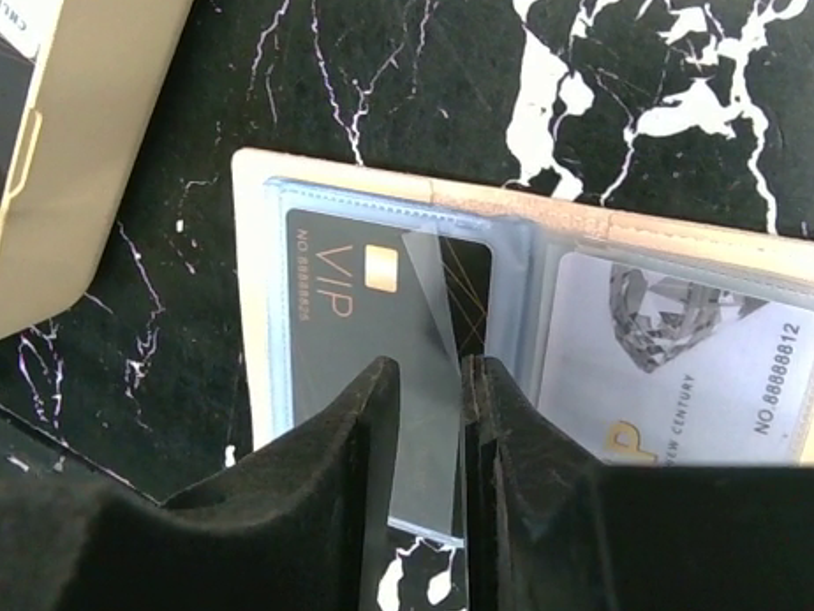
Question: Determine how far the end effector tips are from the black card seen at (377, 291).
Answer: 0.029 m

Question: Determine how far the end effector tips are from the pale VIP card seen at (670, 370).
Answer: 0.051 m

